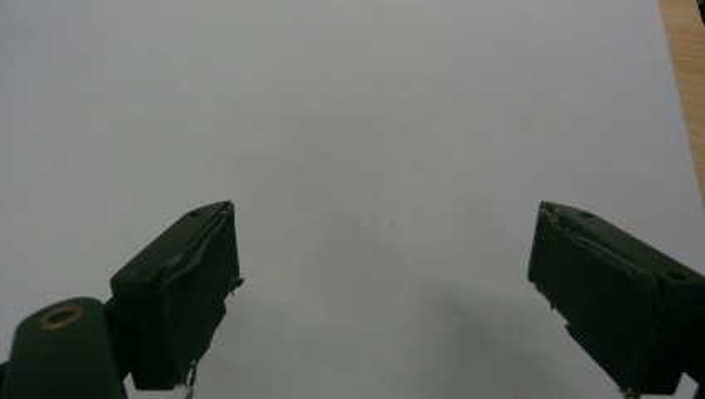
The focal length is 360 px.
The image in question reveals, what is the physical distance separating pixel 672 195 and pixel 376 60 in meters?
0.144

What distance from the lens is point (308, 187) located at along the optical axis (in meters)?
0.150

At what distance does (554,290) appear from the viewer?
0.280 ft

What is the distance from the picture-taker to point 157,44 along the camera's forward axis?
0.644 feet

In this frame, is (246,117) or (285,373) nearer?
(285,373)

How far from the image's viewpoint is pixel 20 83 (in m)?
0.184

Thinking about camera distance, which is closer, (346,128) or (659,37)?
(346,128)

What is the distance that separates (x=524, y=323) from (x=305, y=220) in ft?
0.287

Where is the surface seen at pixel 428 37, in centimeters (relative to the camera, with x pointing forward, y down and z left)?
(19.6, -8.9, -4.2)

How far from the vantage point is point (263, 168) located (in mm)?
155

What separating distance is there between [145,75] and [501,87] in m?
0.180

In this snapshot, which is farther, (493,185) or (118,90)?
(118,90)

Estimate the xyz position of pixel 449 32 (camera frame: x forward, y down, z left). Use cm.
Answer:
(19.8, -9.2, -5.4)

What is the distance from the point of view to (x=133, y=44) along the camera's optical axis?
0.646 feet

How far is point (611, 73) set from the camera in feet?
0.594

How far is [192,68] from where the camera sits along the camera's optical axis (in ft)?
0.609

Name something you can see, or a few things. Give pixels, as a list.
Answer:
- wooden strip (685,83)

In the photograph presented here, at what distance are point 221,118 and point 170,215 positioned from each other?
52 mm
